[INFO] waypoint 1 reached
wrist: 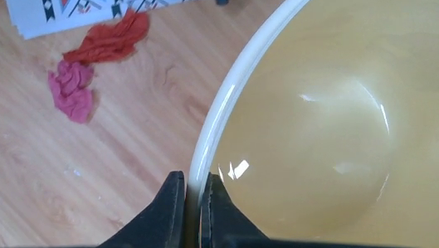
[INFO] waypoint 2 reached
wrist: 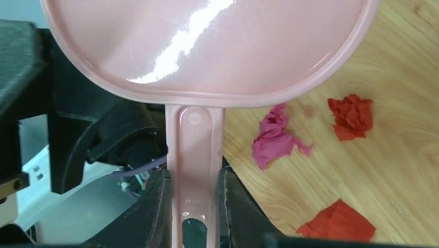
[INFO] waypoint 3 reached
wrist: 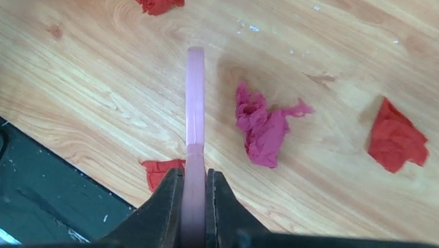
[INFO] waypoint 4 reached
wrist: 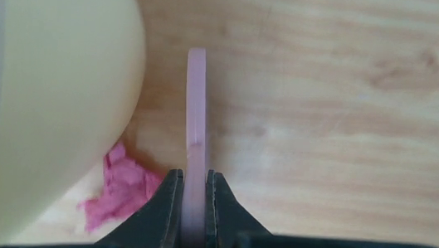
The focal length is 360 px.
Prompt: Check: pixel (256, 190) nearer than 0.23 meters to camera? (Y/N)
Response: N.

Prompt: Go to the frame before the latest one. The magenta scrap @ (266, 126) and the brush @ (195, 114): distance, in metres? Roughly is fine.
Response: 0.17

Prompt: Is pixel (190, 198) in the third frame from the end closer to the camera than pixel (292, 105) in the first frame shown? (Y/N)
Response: Y.

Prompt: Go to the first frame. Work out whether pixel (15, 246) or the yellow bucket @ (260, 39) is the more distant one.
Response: pixel (15, 246)

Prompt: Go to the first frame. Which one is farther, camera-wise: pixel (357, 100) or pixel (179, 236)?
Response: pixel (357, 100)

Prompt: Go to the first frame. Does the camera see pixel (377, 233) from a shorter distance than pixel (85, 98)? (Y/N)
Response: Y.

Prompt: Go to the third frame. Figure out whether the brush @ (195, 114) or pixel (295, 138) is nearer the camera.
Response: brush @ (195, 114)

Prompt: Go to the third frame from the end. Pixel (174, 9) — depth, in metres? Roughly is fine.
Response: 0.12

